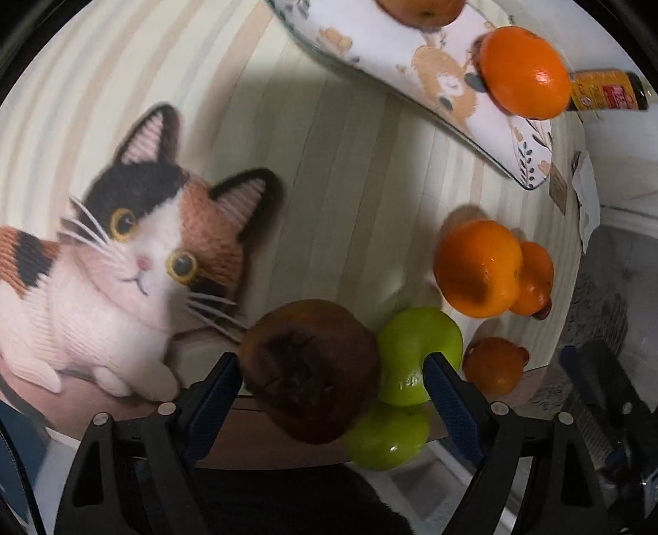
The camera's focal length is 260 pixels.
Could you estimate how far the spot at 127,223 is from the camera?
98 mm
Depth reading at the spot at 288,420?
87 mm
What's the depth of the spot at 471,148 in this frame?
159 mm
